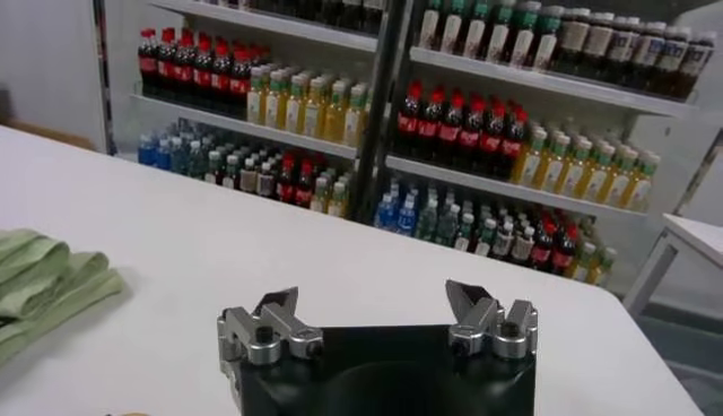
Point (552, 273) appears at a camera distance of 1.36m.
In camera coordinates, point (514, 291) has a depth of 0.53m.
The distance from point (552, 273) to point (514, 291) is 0.96m.
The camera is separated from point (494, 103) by 1.32m.
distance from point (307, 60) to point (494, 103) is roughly 0.76m
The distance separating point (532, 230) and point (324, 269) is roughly 1.05m.
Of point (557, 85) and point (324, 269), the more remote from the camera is point (557, 85).
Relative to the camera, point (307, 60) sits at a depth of 1.52m.
